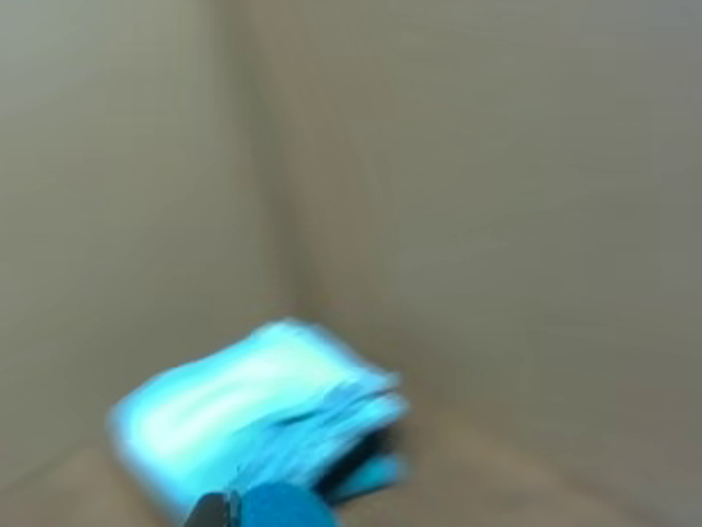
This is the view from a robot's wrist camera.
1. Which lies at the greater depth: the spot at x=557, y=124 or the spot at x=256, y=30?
the spot at x=256, y=30
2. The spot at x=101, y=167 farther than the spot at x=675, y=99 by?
36.1 cm
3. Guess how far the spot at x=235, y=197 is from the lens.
105.2 cm
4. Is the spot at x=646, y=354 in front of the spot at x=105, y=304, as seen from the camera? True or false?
true
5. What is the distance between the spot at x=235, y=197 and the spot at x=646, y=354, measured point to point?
58.8 cm
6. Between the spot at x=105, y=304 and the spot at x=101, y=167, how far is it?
18.9 cm
